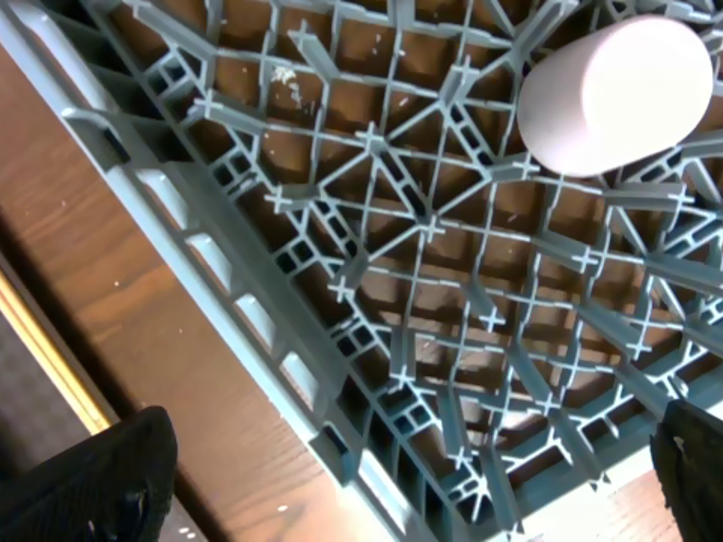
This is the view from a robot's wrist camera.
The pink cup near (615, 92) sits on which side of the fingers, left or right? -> I'm going with right.
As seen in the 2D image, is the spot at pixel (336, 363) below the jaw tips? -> No.
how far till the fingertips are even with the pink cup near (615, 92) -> The pink cup near (615, 92): 150 mm.
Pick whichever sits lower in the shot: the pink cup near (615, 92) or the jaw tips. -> In the shot, the jaw tips appear lower than the pink cup near (615, 92).
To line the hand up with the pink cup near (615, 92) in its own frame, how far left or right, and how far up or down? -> Go 89 mm right and 53 mm up.
